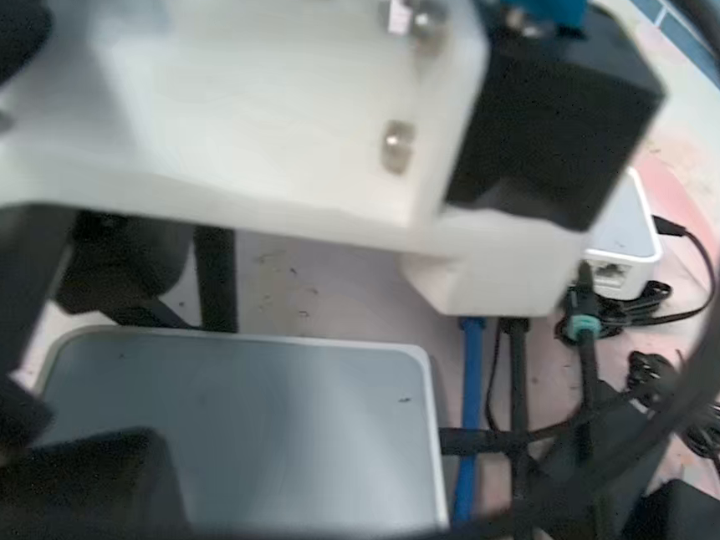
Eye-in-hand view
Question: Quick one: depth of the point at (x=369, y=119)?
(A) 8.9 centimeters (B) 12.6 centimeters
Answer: A

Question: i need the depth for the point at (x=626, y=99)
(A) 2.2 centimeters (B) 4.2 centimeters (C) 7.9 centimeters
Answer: C

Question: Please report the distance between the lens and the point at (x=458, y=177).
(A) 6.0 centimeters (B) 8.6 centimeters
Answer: B

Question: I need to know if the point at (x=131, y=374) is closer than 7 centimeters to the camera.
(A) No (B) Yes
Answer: A

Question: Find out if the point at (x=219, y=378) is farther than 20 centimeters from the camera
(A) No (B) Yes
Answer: A

